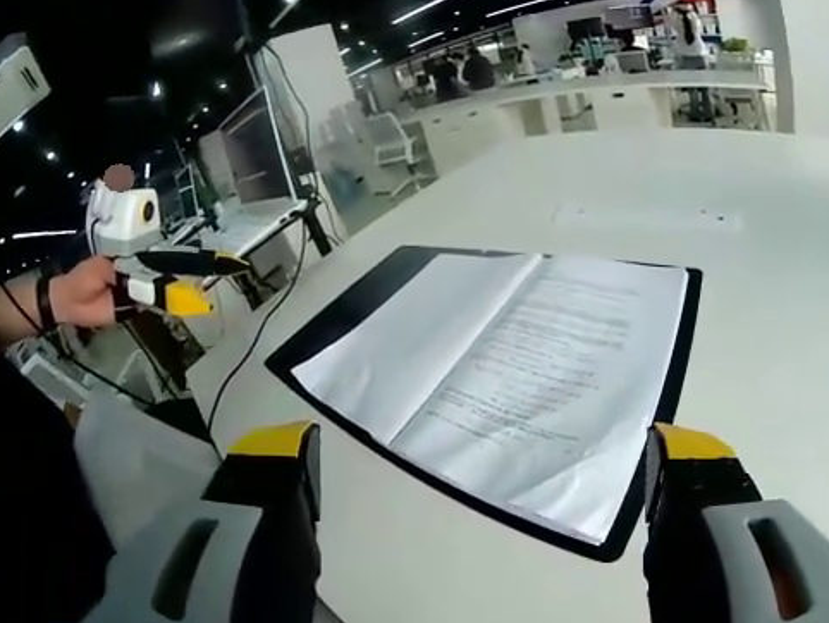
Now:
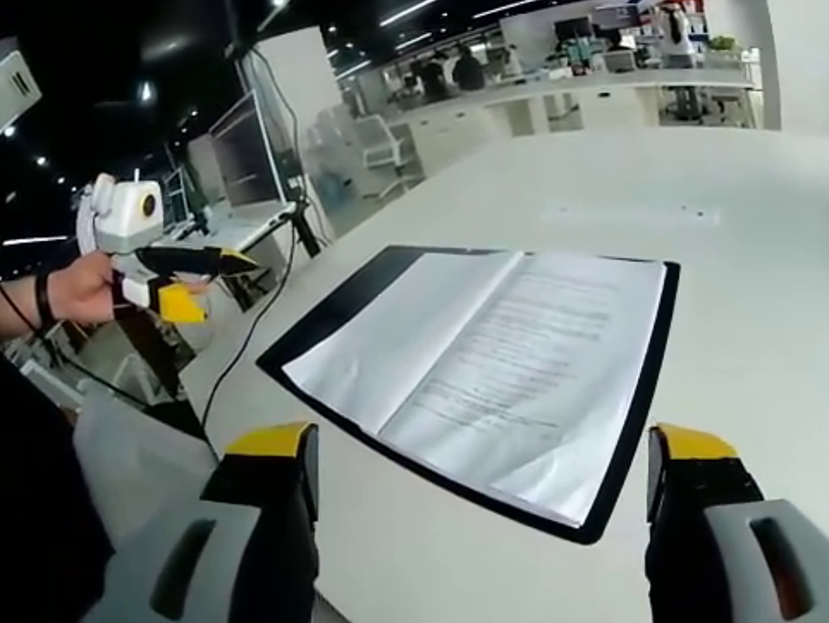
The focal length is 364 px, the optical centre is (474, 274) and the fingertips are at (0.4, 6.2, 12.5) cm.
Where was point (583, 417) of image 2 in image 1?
[606, 431]
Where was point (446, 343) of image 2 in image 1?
[462, 349]
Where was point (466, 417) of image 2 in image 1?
[484, 428]
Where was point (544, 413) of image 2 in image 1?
[565, 426]
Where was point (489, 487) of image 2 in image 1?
[508, 503]
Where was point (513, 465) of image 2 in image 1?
[533, 481]
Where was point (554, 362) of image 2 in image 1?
[576, 371]
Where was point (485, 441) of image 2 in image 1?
[504, 454]
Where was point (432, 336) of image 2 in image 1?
[448, 341]
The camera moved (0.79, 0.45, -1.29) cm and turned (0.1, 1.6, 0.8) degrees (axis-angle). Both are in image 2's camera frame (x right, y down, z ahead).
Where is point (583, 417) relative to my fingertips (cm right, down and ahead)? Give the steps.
In image 1: (606, 431)
Lens distortion: too large to triangulate
Estimated depth ≈ 24.2 cm
Right of the camera ≈ 7.9 cm
Down from the camera ≈ 10.4 cm
Offset = (right, down, depth) - fingertips = (7.9, 10.4, 24.2) - (0.4, 6.2, 12.5) = (7.5, 4.2, 11.7) cm
If I closed now, would that point be between the fingertips? no
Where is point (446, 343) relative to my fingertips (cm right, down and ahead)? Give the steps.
In image 1: (462, 349)
Lens distortion: small
Without the rotation = (462, 349) rotated by (-0.1, -1.6, -0.8) degrees = (453, 350)
Parallax in x = 453 - 446 = 7 px, too small to triangulate
Estimated depth ≈ 36.4 cm
Right of the camera = (x - centre x) · depth / focal length = (446 - 474) · 36.4 / 364 = -2.8 cm
Down from the camera = (y - centre y) · depth / focal length = (343 - 274) · 36.4 / 364 = 6.9 cm
Offset = (right, down, depth) - fingertips = (-2.8, 6.9, 36.4) - (0.4, 6.2, 12.5) = (-3.2, 0.7, 23.9) cm
If I closed now, would that point be between the fingertips? no
